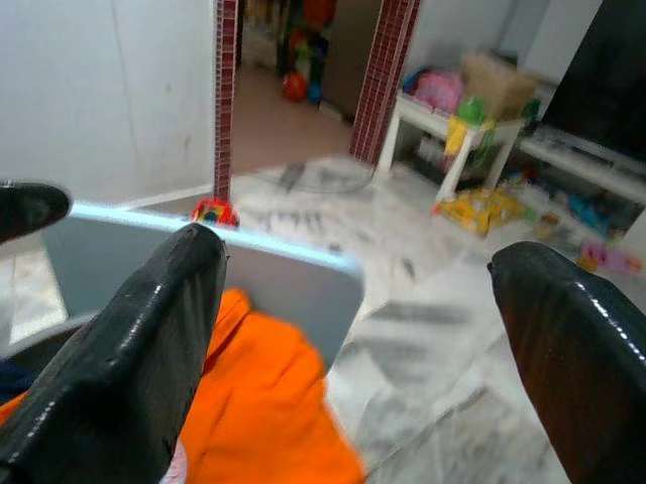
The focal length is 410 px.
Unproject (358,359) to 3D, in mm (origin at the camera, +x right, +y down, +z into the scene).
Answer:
(100, 332, 1125)

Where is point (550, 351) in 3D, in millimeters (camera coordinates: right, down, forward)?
(44, 22, 79)

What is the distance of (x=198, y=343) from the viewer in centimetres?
8.1

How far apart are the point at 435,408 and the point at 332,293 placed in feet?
2.460

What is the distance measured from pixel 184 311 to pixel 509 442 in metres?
1.160

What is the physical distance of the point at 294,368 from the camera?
359 millimetres

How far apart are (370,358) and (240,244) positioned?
0.802 meters

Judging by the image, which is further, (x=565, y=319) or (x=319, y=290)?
(x=319, y=290)

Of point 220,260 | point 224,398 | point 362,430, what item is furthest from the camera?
point 362,430

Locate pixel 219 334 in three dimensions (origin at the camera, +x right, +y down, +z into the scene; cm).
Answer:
(-9.9, 9.1, 39.1)

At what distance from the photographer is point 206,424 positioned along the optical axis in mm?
282

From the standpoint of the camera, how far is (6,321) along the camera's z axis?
1045 mm

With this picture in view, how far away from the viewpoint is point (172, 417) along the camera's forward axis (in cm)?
7.2

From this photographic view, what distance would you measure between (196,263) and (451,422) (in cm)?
110.0

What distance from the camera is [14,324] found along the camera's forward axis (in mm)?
1040

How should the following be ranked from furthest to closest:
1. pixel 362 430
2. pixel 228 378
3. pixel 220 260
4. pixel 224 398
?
pixel 362 430, pixel 228 378, pixel 224 398, pixel 220 260

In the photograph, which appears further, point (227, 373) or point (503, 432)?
point (503, 432)

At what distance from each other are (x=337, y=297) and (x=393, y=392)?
0.707 m

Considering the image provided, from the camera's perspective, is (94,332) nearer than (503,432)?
Yes

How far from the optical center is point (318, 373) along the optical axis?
35.7 centimetres

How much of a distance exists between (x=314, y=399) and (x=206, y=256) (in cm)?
27.4

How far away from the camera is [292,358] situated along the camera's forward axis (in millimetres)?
369

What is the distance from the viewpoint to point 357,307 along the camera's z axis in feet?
1.526
